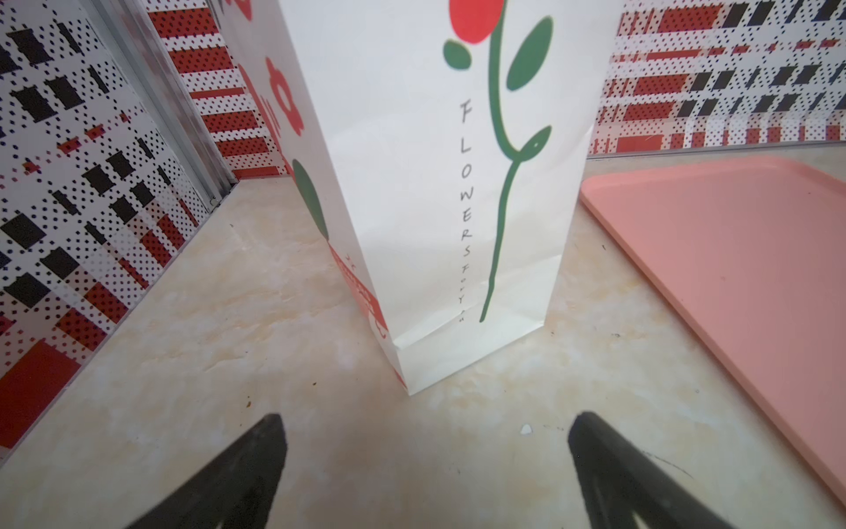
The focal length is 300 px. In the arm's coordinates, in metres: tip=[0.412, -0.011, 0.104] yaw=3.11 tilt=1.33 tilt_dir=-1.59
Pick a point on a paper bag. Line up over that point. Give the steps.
Paper bag: at (427, 107)
Spot straight below the gripper: (439, 510)
Gap right in the image ≈ 0.006 m (measured parallel to the ground, though from here the point appears left of the landing spot)
Gap up in the image ≈ 0.056 m
Image right, in the arm's axes = (cos(yaw), sin(yaw)) = (cos(3.11), sin(3.11)) = (-1.000, 0.032)
Image up, in the arm's axes = (-sin(yaw), cos(yaw)) = (-0.032, -1.000)
Move = gap right × image right + gap up × image up = 0.006 × (-1.000, 0.032) + 0.056 × (-0.032, -1.000) = (-0.008, -0.056) m
Target = tip + move = (0.412, -0.011) + (-0.008, -0.056) = (0.404, -0.067) m
Distance to move = √((-0.008)² + (-0.056)²) = 0.057 m
Lined up to begin with (within 0.02 m)? 0.057 ≥ 0.02, so no
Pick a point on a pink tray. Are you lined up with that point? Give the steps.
Pink tray: at (732, 230)
Spot straight below the gripper: (439, 510)
Gap right in the image ≈ 0.289 m
Gap up in the image ≈ 0.191 m
Image right, in the arm's axes = (cos(yaw), sin(yaw)) = (cos(3.11), sin(3.11)) = (-1.000, 0.032)
Image up, in the arm's axes = (-sin(yaw), cos(yaw)) = (-0.032, -1.000)
Move = gap right × image right + gap up × image up = 0.289 × (-1.000, 0.032) + 0.191 × (-0.032, -1.000) = (-0.295, -0.182) m
Target = tip + move = (0.412, -0.011) + (-0.295, -0.182) = (0.117, -0.193) m
Distance to move = √((-0.295)² + (-0.182)²) = 0.347 m
Lined up (within 0.02 m)? 0.347 ≥ 0.02, so no
